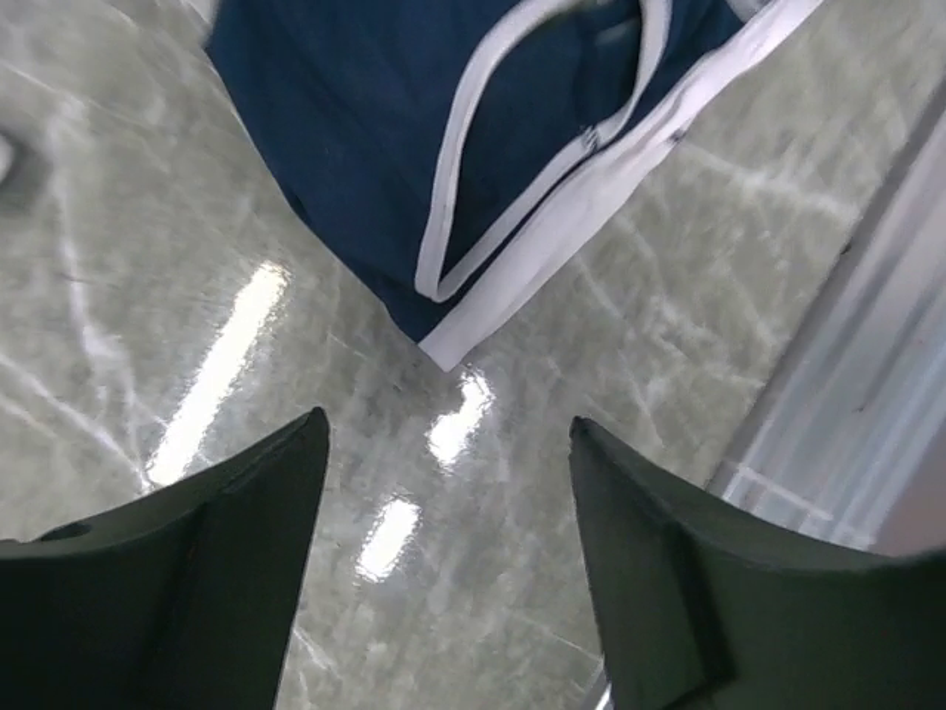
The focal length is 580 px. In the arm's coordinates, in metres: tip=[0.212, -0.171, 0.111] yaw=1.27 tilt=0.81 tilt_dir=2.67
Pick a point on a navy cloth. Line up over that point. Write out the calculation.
Navy cloth: at (340, 85)
Going straight down, the gripper lands at: (418, 381)
Gap right in the image ~ -0.030 m
Gap up in the image ~ 0.109 m
Image right, in the arm's axes = (cos(yaw), sin(yaw)) = (cos(1.27), sin(1.27)) = (0.296, 0.955)
Image up, in the arm's axes = (-sin(yaw), cos(yaw)) = (-0.955, 0.296)
Move = gap right * image right + gap up * image up = -0.030 * (0.296, 0.955) + 0.109 * (-0.955, 0.296) = (-0.113, 0.004) m
Goal = tip + move = (0.212, -0.171) + (-0.113, 0.004) = (0.099, -0.167) m
Distance to move = sqrt((-0.113)**2 + 0.004**2) = 0.113 m
Lined up already (within 0.02 m)? 0.113 >= 0.02, so no
